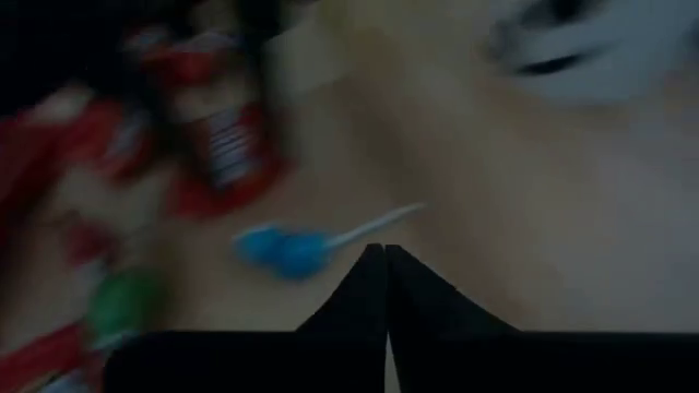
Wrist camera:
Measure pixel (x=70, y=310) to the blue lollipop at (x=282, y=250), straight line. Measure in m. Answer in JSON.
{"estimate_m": 0.107}

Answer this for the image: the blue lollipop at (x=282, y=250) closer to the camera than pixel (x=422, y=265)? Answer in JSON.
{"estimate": false}

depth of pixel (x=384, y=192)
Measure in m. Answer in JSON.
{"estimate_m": 0.200}

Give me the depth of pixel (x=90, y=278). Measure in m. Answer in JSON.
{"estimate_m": 0.175}

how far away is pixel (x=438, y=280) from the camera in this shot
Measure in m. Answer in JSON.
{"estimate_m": 0.079}

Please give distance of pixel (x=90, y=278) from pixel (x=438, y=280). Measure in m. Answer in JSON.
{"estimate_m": 0.179}

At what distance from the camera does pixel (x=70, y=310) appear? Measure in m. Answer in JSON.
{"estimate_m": 0.170}

